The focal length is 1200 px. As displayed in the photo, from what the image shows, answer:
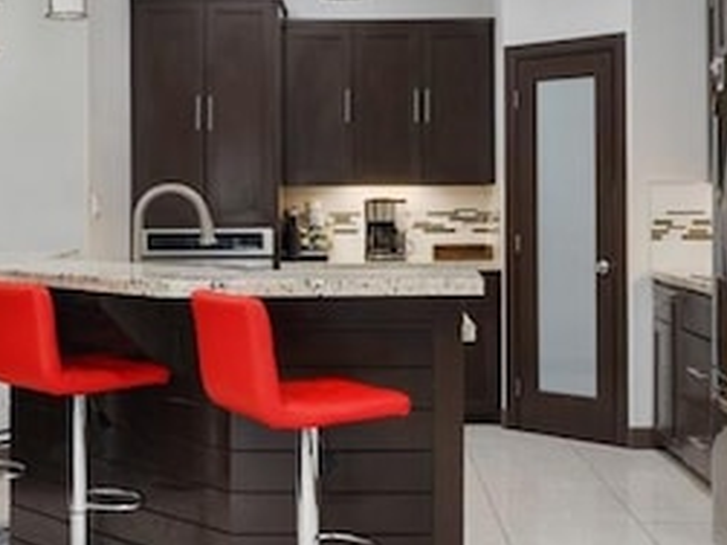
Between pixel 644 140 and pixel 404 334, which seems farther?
pixel 644 140

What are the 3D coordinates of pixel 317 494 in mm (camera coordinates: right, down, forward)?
(-129, 613, 3399)

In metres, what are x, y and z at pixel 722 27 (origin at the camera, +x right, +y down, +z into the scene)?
(1.79, -1.22, 5.95)

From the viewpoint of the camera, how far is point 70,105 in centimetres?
594

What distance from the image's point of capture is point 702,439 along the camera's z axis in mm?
5690

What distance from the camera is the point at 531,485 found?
18.9ft

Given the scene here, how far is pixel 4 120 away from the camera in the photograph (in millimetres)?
5945

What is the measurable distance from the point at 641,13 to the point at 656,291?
1497 mm

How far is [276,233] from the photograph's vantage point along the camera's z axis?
7198 mm

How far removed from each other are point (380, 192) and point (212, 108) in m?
1.29

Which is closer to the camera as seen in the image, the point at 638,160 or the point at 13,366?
the point at 13,366

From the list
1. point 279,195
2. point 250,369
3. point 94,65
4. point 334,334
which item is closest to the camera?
point 250,369

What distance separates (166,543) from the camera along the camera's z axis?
3832 mm

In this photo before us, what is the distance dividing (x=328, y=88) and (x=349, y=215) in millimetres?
854

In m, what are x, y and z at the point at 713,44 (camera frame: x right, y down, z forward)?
(1.86, -1.21, 6.33)

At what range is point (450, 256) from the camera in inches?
305

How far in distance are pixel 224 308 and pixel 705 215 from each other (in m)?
4.17

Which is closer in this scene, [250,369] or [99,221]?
[250,369]

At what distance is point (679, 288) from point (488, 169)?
1846 mm

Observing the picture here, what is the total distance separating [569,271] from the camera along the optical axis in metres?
6.79

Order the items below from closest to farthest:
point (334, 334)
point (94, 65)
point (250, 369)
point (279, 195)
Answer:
point (250, 369)
point (334, 334)
point (94, 65)
point (279, 195)

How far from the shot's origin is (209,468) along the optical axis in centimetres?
365

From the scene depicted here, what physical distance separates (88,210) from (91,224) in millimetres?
130
